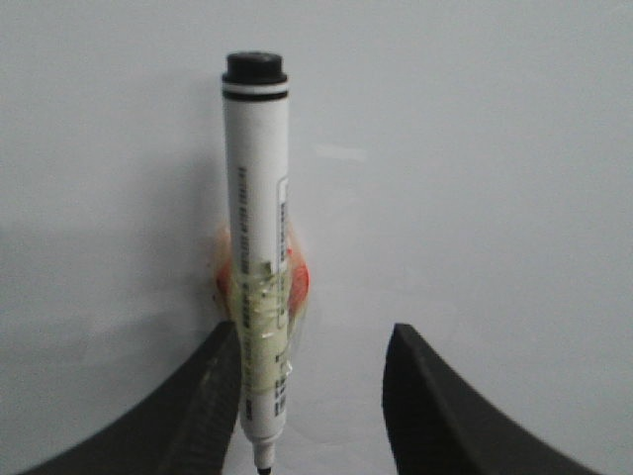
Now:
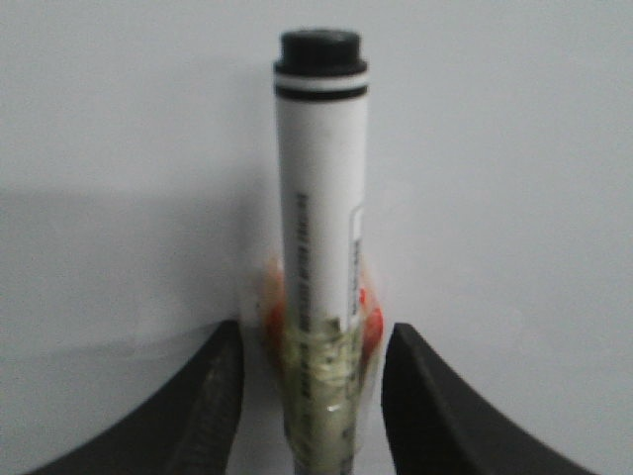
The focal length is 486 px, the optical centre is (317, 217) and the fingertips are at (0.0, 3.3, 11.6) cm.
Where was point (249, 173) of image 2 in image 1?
[202, 158]
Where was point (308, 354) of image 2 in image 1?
[248, 292]
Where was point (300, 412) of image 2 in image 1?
[242, 341]
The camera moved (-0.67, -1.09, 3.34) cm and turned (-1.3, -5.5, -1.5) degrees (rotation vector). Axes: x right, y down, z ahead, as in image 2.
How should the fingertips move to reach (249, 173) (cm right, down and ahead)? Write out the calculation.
In image 1: (202, 158)
Lens distortion: small
Without the rotation = (202, 158) rotated by (1.3, 5.5, 1.5) degrees = (252, 146)
Shift in y = 146 − 173 = -27 px
Pixels from centre = 146 − 217 = -71 px
Depth = (focal length × move down − pixels from centre × move ahead) ÷ shift = (486 × (-1.09) − (-71) × 3.34) ÷ (-27) = (-529.74 − (-237.14)) ÷ (-27) = -292.6 ÷ (-27) = 10.8 cm
Right of the camera = (x − centre x) × depth ÷ focal length = (249 − 317) × 10.8 ÷ 486 = -1.5 cm
Down from the camera = (y − centre y) × depth ÷ focal length = (173 − 217) × 10.8 ÷ 486 = -1.0 cm
Offset = (right, down, depth) − fingertips = (-1.5, -1.0, 10.8) − (0.0, 3.3, 11.6) = (-1.5, -4.3, -0.8) cm
Between the fingers? no
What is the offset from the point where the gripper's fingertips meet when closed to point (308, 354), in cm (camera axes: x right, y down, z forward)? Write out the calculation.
In image 1: (248, 292)
Lens distortion: small
Without the rotation = (248, 292) rotated by (1.3, 5.5, 1.5) degrees = (293, 279)
Shift in y = 279 − 354 = -75 px
Pixels from centre = 279 − 217 = 62 px
Depth = (focal length × move down − pixels from centre × move ahead) ÷ shift = (486 × (-1.09) − 62 × 3.34) ÷ (-75) = (-529.74 − 207.08) ÷ (-75) = -736.82 ÷ (-75) = 9.8 cm
Right of the camera = (x − centre x) × depth ÷ focal length = (308 − 317) × 9.8 ÷ 486 = -0.2 cm
Down from the camera = (y − centre y) × depth ÷ focal length = (354 − 217) × 9.8 ÷ 486 = 2.8 cm
Offset = (right, down, depth) − fingertips = (-0.2, 2.8, 9.8) − (0.0, 3.3, 11.6) = (-0.2, -0.5, -1.8) cm
Between the fingers? maybe
